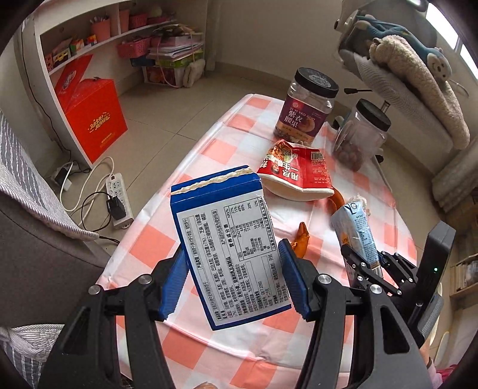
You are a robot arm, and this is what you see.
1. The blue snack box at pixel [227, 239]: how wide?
6 cm
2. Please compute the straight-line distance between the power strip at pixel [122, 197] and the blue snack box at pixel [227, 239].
58 cm
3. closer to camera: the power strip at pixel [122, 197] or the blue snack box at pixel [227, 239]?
the blue snack box
